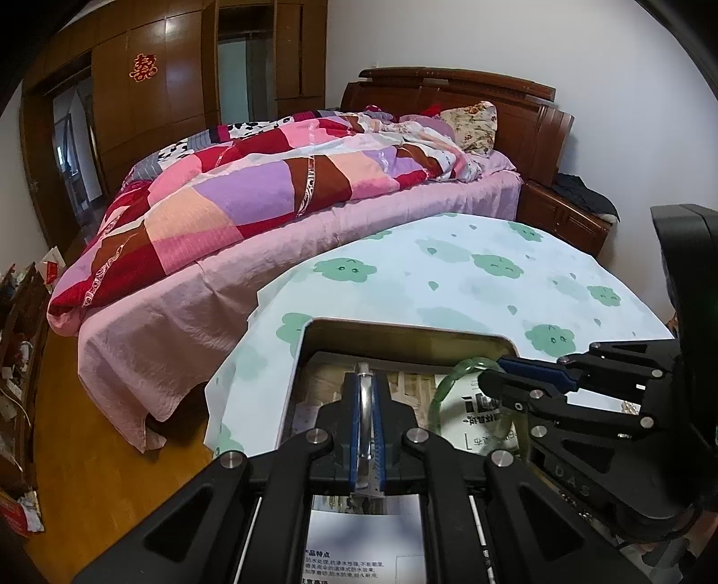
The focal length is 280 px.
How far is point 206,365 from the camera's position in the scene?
2.053ft

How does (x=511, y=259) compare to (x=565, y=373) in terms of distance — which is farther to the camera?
(x=511, y=259)

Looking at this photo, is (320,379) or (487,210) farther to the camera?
(487,210)

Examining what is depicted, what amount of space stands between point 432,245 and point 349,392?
274 millimetres

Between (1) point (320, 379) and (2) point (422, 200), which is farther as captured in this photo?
(2) point (422, 200)

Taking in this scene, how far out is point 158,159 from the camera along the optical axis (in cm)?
104.2

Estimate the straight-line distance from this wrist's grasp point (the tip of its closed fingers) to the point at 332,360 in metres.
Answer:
0.071

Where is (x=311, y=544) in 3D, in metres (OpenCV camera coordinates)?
(-0.027, 0.127, 0.107)

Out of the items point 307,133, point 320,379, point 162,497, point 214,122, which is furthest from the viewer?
point 214,122

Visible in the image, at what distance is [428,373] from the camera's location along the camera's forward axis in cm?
20.0

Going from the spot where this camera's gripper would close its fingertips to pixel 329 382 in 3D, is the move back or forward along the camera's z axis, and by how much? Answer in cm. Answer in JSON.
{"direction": "forward", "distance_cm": 5.9}

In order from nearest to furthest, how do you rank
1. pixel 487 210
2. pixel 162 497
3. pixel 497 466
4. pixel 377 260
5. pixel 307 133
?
pixel 497 466, pixel 377 260, pixel 162 497, pixel 307 133, pixel 487 210

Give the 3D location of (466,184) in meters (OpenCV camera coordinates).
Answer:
(0.439, -0.523, 1.013)

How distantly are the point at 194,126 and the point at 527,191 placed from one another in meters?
2.939

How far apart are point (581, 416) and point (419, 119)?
154.4 centimetres

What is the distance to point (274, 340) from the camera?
21.5cm

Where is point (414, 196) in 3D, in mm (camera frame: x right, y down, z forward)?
(177, -377, 860)

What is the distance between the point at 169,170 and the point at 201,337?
594 millimetres

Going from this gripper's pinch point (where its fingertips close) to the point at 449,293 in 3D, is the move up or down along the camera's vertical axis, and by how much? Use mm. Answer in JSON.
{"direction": "up", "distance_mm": 52}

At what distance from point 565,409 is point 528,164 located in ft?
5.216

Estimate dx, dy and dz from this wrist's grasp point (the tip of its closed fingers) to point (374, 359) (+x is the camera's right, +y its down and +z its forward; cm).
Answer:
(0.9, 0.2, 7.2)

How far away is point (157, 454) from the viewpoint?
0.617m

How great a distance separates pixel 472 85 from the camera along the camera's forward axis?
4.024ft

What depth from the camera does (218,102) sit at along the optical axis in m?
1.755

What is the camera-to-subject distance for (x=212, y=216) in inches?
21.67

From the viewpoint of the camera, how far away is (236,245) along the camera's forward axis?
23.32 inches

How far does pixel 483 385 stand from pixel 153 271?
0.647 metres
